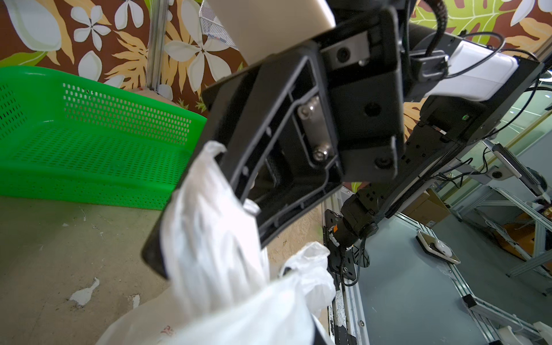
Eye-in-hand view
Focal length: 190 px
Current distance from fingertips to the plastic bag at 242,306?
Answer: Roughly 4.4 centimetres.
